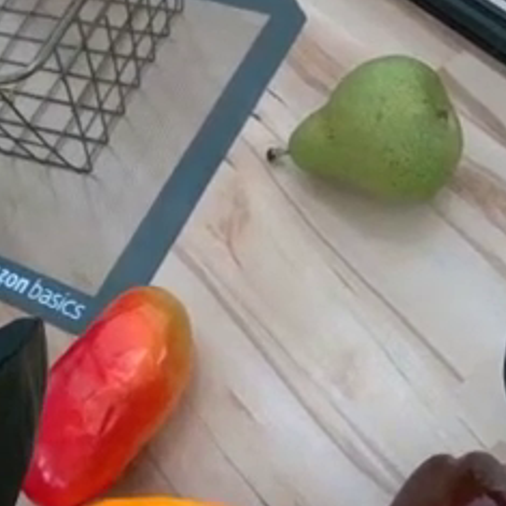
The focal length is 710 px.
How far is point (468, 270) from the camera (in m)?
0.39
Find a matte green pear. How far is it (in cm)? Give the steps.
Position in the image: (382, 141)
Edge pixels: (334, 88), (442, 187)
Size in the image = √((442 − 334)² + (187 − 88)²) = 147 px
True size ≈ 7.9 cm
Distance = focal length × true size / size in the image = 710 × 7.9 / 147 = 38.2 cm
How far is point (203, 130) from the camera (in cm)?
46.4
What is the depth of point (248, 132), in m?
0.46
